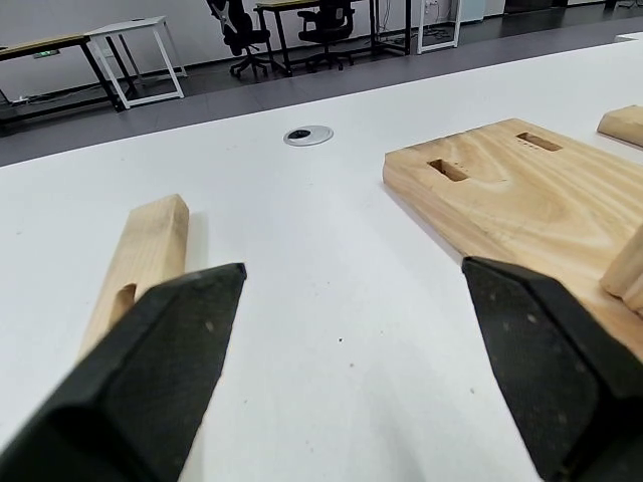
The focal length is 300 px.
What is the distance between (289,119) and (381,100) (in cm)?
13.5

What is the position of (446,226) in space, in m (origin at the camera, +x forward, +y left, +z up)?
(0.202, -0.073, 0.020)

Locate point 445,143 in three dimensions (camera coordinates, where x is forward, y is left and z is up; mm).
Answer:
(256, -92, 95)

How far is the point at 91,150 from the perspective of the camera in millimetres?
384

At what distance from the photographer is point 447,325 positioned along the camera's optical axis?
16.1 cm

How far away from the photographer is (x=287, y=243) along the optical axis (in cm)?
22.1

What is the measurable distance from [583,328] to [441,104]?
42.5cm

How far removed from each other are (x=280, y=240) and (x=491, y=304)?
16.7 centimetres

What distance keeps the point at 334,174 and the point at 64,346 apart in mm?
235

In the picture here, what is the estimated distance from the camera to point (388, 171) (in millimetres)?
253

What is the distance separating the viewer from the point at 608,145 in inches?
11.84

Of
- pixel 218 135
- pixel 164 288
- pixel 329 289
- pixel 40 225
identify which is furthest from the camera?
pixel 218 135

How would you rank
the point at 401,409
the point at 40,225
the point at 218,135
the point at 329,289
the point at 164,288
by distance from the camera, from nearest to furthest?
the point at 164,288
the point at 401,409
the point at 329,289
the point at 40,225
the point at 218,135

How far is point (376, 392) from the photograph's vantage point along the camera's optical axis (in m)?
0.137

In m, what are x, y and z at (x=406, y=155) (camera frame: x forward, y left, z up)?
(0.247, -0.057, 0.083)

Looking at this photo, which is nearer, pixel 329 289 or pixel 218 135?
pixel 329 289

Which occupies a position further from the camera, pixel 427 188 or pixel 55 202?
pixel 55 202

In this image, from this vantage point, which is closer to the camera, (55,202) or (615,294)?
(615,294)

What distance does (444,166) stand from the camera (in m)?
0.238

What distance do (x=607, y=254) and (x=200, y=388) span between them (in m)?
0.196

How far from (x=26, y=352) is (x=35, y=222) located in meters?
0.164

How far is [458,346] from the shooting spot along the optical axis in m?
0.151

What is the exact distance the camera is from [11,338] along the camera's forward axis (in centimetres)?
17.8
